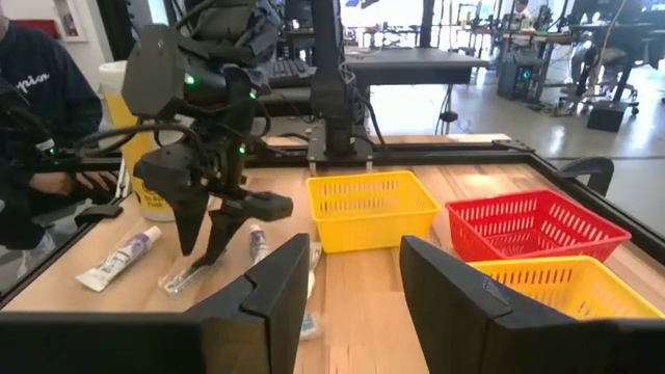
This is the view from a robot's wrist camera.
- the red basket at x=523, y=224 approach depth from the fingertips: 29.4 cm.
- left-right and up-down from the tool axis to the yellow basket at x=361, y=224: Right by 2.7 cm, down by 12.4 cm.
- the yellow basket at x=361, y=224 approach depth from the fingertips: 26.2 cm.
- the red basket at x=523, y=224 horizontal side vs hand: Right.
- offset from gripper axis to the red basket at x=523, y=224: Right by 23.9 cm, down by 14.0 cm.
